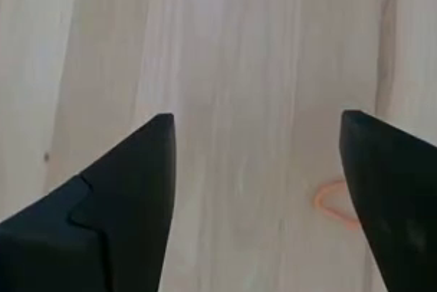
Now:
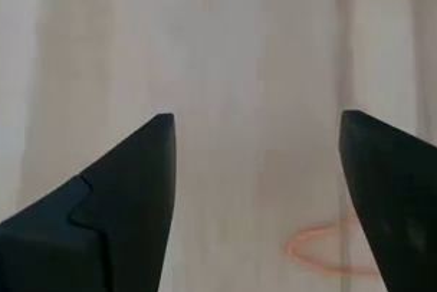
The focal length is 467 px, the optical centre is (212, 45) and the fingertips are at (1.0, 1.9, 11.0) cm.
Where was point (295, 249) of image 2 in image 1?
[322, 201]
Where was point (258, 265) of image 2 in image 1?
[284, 214]
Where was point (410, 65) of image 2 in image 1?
out of view
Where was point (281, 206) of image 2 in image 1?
[309, 159]
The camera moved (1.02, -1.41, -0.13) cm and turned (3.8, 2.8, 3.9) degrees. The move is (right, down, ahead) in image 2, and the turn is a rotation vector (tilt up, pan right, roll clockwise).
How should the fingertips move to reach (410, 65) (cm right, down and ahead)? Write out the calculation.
In image 1: out of view, so can't triangulate
Depth by eye ≈ 28.1 cm
Right of the camera = (x − centre x) × depth / focal length = (410 − 212) × 28.1 / 467 = 11.9 cm
Down from the camera = (y − centre y) × depth / focal length = (65 − 45) × 28.1 / 467 = 1.2 cm
Offset = (right, down, depth) − fingertips = (11.9, 1.2, 28.1) − (1.0, 1.9, 11.0) = (10.9, -0.7, 17.1) cm
If I closed now, would that point be between the fingertips? no
